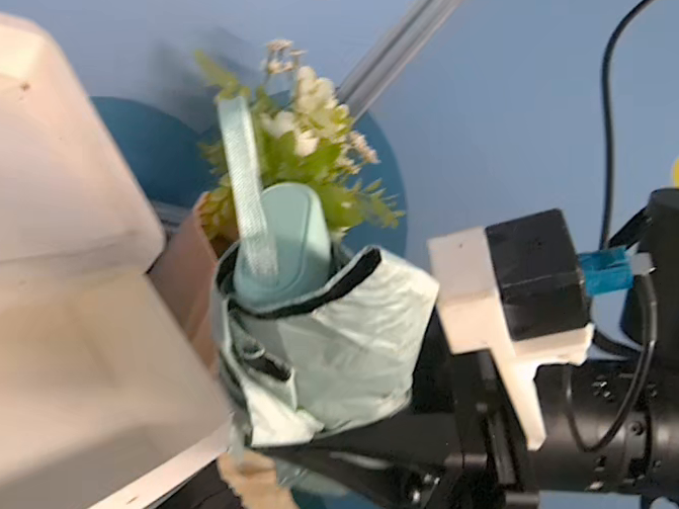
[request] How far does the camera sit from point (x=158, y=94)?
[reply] 76.2 cm
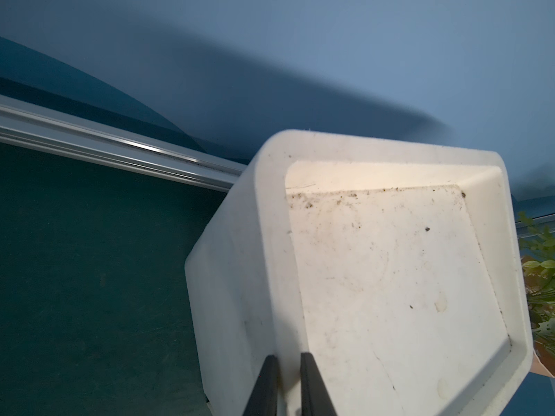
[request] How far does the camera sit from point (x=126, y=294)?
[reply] 29.1 cm
